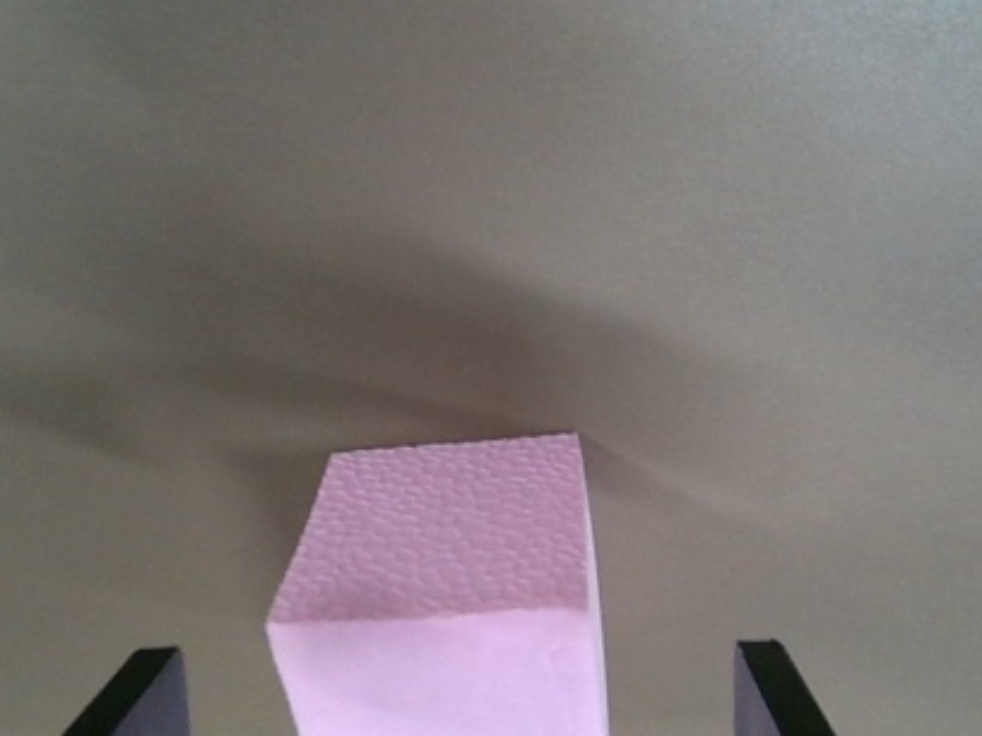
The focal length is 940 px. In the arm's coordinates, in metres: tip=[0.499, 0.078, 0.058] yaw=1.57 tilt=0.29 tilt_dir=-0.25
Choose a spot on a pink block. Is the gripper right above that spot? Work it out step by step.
Pink block: at (448, 684)
Spot straight below the gripper: (464, 655)
Offset right in the picture: about -0.003 m
Offset up in the picture: about -0.006 m
Picture right, in the arm's axes = (cos(yaw), sin(yaw)) = (cos(1.57), sin(1.57)) = (0.001, 1.000)
Picture up, in the arm's axes = (-sin(yaw), cos(yaw)) = (-1.000, 0.001)
Move = offset right * picture right + offset up * picture up = -0.003 * (0.001, 1.000) + (-0.006) * (-1.000, 0.001) = (0.006, -0.003) m
Goal = tip + move = (0.499, 0.078) + (0.006, -0.003) = (0.505, 0.075) m
Distance to move = sqrt(0.006^2 + (-0.003)^2) = 0.007 m
Lined up (within 0.02 m)? 0.007 < 0.02, so yes
